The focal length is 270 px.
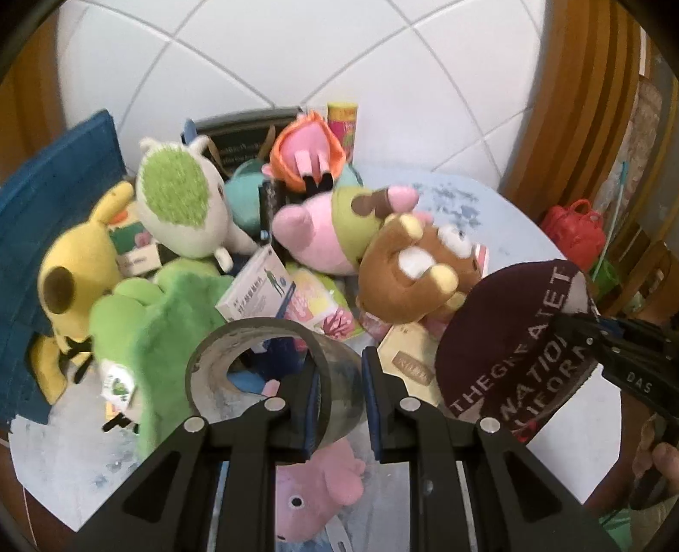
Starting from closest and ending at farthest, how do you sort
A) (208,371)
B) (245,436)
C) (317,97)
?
(245,436)
(208,371)
(317,97)

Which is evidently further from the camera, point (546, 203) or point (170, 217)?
point (546, 203)

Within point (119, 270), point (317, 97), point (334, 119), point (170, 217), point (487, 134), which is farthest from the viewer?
point (487, 134)

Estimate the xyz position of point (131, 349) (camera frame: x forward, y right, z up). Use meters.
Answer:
(0.136, -0.144, -0.049)

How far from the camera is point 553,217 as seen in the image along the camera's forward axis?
660mm

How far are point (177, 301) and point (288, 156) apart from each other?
9.91 inches

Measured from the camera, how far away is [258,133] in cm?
50.3

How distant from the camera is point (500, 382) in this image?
0.626ft

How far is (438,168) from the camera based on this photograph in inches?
30.44

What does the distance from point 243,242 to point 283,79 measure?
48.5cm

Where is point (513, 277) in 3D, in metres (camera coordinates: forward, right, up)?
(0.178, 0.138, 0.000)

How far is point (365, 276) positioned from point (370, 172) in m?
0.52

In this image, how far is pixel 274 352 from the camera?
285 mm

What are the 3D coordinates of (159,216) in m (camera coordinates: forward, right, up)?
(0.212, -0.175, 0.060)

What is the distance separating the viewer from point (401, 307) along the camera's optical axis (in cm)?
25.6

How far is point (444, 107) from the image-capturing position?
2.017 ft

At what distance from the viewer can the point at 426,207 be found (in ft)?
1.96

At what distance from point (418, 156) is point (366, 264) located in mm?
630

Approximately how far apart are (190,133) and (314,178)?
0.23m

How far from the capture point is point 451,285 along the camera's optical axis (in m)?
0.22

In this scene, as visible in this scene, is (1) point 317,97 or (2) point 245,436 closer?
(2) point 245,436

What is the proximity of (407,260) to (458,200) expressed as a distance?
498 millimetres

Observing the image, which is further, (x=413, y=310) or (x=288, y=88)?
(x=288, y=88)
